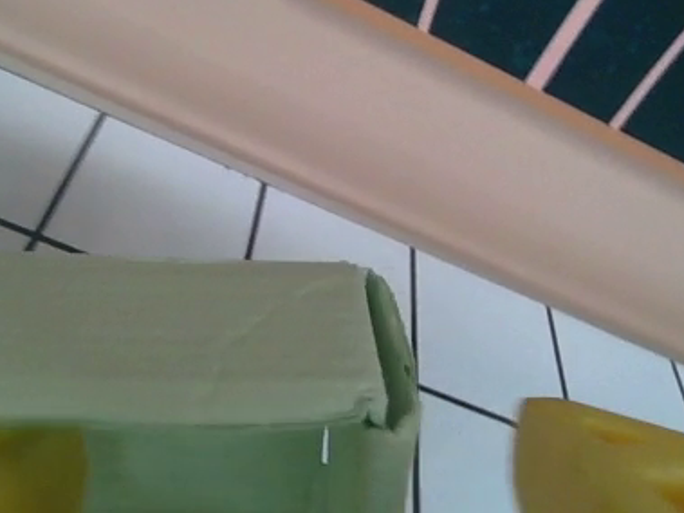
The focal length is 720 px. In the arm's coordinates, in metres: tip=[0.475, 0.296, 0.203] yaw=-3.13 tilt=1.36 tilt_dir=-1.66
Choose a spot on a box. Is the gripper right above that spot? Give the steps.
Box: pixel (242, 396)
Where the gripper would land: (296, 440)
Gap right in the image ~ -0.013 m
Gap up in the image ~ -0.006 m (as if seen from straight overhead; perspective puts the point's pixel above the landing spot)
Image right, in the arm's axes = (cos(yaw), sin(yaw)) = (cos(-3.13), sin(-3.13)) = (-1.000, -0.012)
Image up, in the arm's axes = (-sin(yaw), cos(yaw)) = (0.012, -1.000)
Move = gap right * image right + gap up * image up = -0.013 * (-1.000, -0.012) + (-0.006) * (0.012, -1.000) = (0.013, 0.006) m
Goal = tip + move = (0.475, 0.296) + (0.013, 0.006) = (0.488, 0.302) m
Length of the move = sqrt(0.013**2 + 0.006**2) = 0.014 m
Lined up (within 0.02 m)? 0.014 < 0.02, so yes
